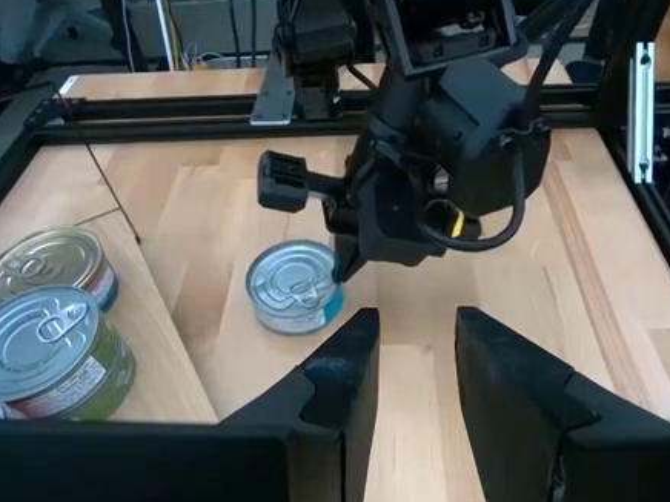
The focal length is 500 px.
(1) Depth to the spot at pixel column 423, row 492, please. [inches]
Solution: 13.6
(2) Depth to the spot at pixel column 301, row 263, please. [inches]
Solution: 17.1
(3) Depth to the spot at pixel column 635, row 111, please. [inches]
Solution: 20.8
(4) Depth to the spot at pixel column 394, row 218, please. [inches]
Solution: 12.9
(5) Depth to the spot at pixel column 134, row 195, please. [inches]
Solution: 23.0
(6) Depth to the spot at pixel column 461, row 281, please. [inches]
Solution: 18.3
